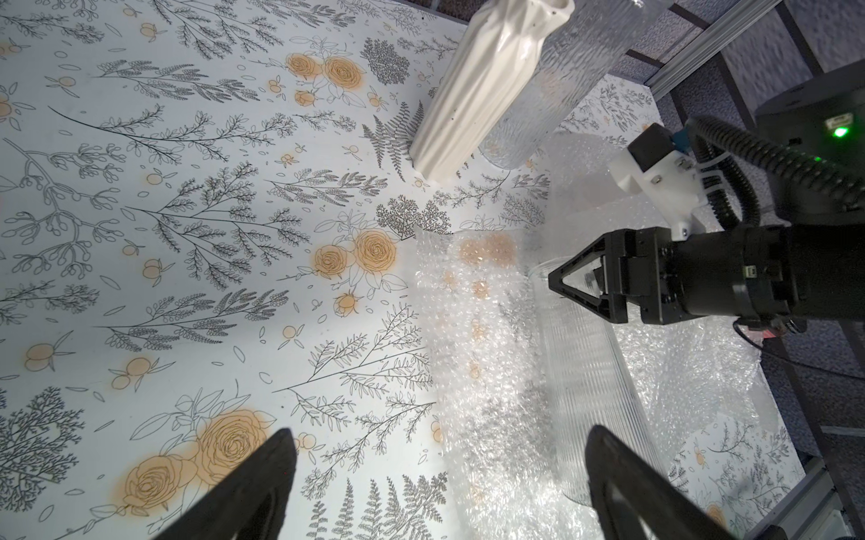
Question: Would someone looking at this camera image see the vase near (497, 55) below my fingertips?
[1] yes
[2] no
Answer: 2

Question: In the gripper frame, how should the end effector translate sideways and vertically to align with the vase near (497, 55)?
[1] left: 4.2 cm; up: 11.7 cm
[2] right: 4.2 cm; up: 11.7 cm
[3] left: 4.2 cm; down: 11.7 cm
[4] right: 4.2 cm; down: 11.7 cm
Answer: 2

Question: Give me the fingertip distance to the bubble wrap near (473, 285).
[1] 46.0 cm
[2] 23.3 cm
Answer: 2

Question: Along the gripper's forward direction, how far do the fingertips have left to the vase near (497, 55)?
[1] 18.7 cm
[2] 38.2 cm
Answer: 1

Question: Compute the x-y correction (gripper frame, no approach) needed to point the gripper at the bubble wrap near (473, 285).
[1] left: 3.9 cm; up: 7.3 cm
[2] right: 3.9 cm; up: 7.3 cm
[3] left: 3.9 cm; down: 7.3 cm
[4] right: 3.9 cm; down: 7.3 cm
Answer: 4

